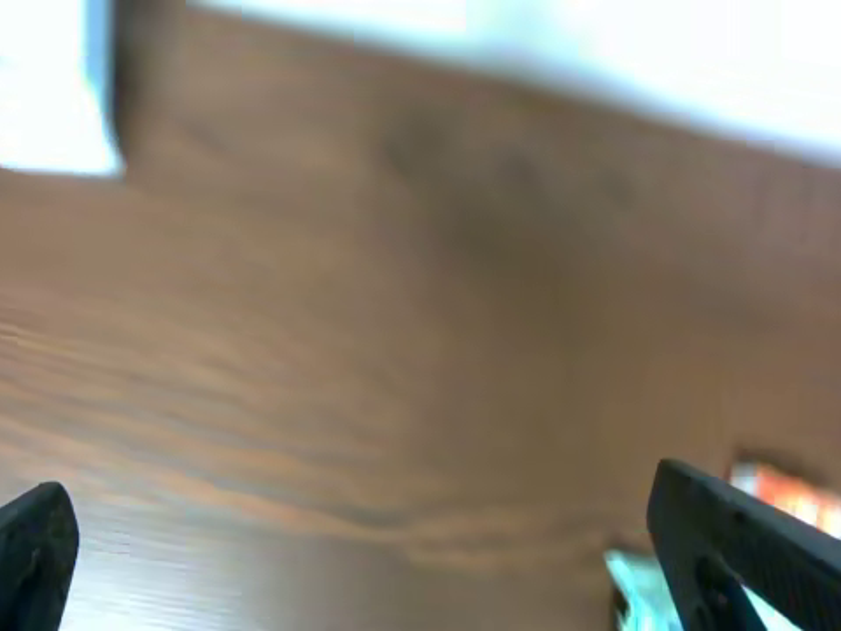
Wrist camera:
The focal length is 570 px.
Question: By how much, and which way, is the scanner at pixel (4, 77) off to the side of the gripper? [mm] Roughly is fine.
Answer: left by 194

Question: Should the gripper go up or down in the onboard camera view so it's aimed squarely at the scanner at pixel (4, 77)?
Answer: up

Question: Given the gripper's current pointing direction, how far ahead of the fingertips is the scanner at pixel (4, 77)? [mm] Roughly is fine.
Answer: 266

